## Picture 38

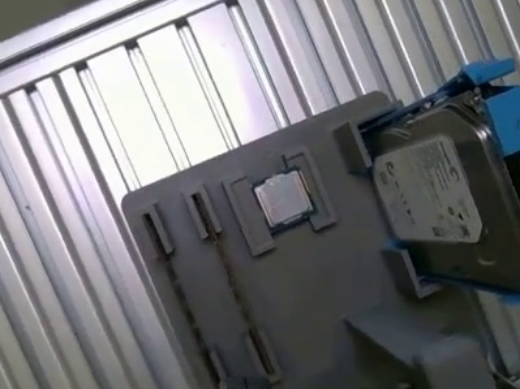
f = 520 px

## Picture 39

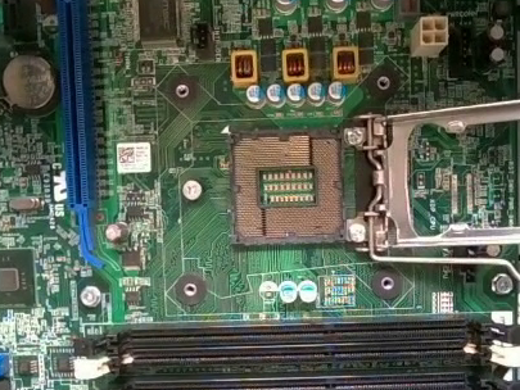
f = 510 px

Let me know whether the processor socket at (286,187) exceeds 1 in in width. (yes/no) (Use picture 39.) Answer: Yes
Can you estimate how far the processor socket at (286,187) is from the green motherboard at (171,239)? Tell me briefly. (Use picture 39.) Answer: They're about 1.9 in apart.
